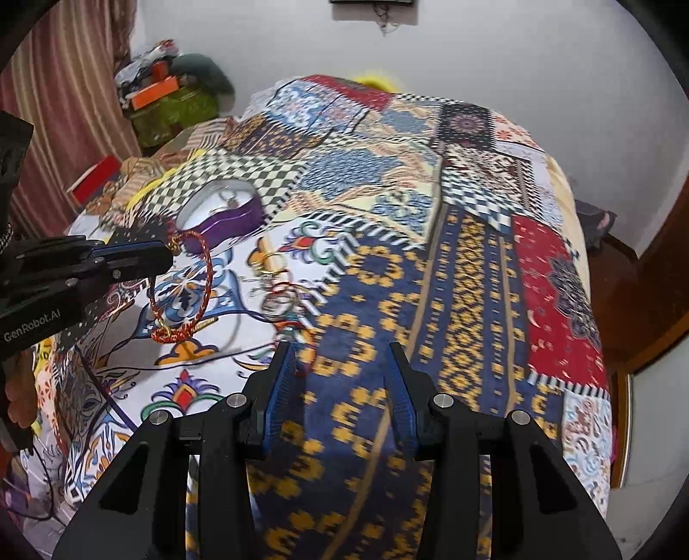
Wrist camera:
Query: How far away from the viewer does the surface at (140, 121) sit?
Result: ~108.0cm
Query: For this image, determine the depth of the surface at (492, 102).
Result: ~91.2cm
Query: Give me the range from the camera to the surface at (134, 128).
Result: ~114.1cm
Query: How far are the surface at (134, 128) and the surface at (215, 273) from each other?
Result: ~186.7cm
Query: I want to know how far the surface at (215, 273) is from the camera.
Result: ~18.8cm
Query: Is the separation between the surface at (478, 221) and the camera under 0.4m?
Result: yes
